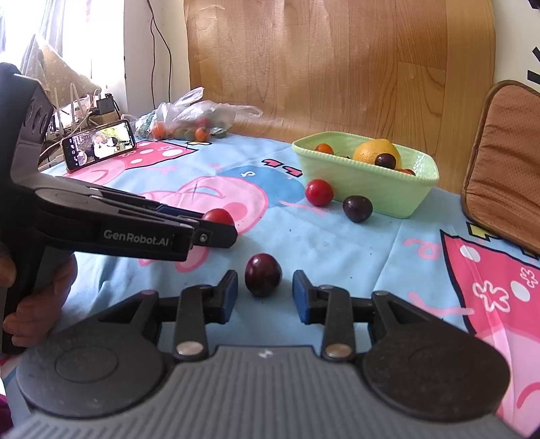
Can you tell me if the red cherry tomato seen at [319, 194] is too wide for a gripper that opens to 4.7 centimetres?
No.
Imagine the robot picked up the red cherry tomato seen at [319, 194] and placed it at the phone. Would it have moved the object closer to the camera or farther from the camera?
farther
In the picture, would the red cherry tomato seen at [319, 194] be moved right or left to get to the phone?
left
